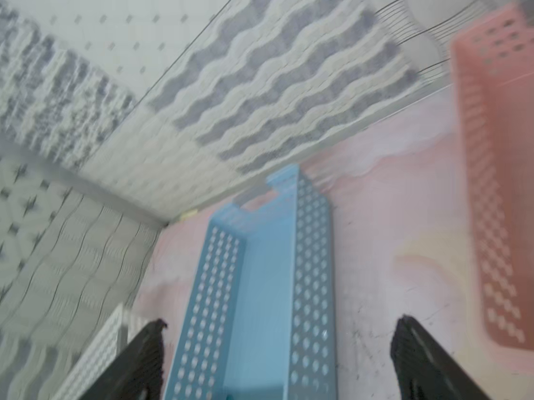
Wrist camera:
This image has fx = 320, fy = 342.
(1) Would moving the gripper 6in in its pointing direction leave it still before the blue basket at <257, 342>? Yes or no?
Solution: yes
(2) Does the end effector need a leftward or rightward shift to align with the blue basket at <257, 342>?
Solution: For the blue basket at <257, 342>, it's left.
